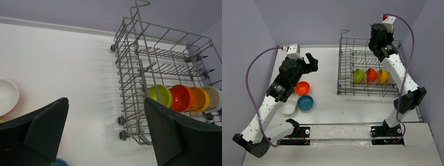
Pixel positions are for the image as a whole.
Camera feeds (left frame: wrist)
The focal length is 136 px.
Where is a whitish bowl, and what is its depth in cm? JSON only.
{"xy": [214, 98], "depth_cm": 54.8}
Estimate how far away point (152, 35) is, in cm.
75.1
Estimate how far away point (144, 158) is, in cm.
47.9
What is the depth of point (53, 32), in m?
0.57
